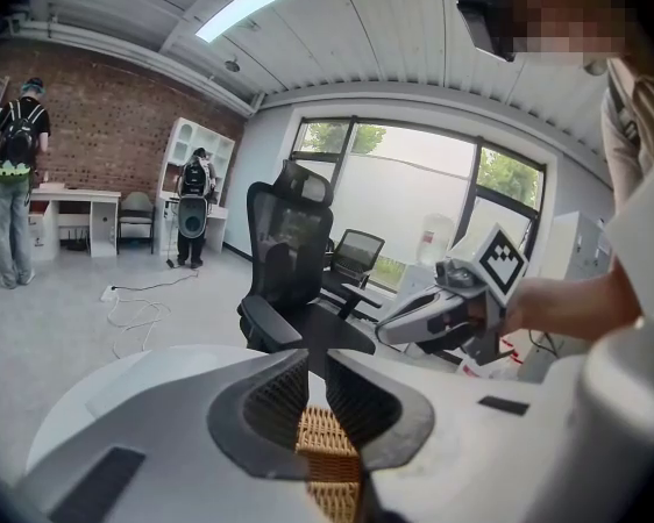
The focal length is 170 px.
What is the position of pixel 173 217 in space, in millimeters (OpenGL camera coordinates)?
(-2082, 600, -1871)

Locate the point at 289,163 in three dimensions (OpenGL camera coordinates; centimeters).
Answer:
(-17.0, 45.4, -73.1)

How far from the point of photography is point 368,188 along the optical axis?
2.327m

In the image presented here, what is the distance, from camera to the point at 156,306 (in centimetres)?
105.4

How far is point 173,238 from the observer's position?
1972 mm

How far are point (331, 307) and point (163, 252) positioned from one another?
2484 mm

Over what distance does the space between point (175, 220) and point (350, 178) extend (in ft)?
8.439

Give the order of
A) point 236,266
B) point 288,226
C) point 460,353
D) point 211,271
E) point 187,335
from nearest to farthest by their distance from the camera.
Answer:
point 288,226 → point 187,335 → point 460,353 → point 211,271 → point 236,266

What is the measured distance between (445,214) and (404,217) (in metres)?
0.516

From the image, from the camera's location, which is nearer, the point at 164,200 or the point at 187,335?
the point at 187,335

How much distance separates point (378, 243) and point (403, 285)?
0.542m

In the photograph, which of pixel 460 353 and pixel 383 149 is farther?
pixel 383 149

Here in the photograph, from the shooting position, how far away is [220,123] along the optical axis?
2.360 metres

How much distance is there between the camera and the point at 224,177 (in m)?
2.686

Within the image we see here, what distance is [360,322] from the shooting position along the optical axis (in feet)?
6.916

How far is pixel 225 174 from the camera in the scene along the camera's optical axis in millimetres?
2680

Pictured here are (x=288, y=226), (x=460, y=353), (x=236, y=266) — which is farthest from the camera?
(x=236, y=266)

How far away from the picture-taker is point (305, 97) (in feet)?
6.907

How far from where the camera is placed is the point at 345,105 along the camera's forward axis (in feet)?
6.456

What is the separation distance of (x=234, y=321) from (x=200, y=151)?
203.0 centimetres

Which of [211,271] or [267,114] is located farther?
[267,114]

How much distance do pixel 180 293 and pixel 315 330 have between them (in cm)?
143.5

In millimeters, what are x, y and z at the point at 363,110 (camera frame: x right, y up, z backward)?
(542, 2108, -1992)
